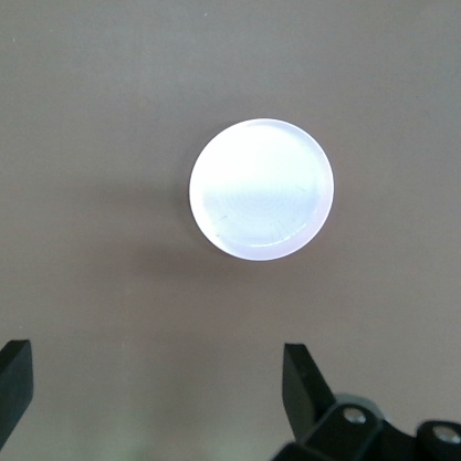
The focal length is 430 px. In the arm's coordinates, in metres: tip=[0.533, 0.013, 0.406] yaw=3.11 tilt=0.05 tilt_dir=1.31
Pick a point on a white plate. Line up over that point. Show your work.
White plate: pixel (261, 184)
Where the gripper would land: (182, 190)
Error right in the image ~ 0.104 m
Error up in the image ~ 0.009 m
Image right, in the arm's axes = (cos(yaw), sin(yaw)) = (cos(3.11), sin(3.11)) = (-1.000, 0.032)
Image up, in the arm's axes = (-sin(yaw), cos(yaw)) = (-0.032, -1.000)
Move = error right * image right + error up * image up = 0.104 * (-1.000, 0.032) + 0.009 * (-0.032, -1.000) = (-0.104, -0.006) m
Target = tip + move = (0.533, 0.013) + (-0.104, -0.006) = (0.429, 0.007) m
Length of the move = sqrt((-0.104)**2 + (-0.006)**2) = 0.104 m
Lined up to begin with (within 0.02 m)? 0.104 >= 0.02, so no
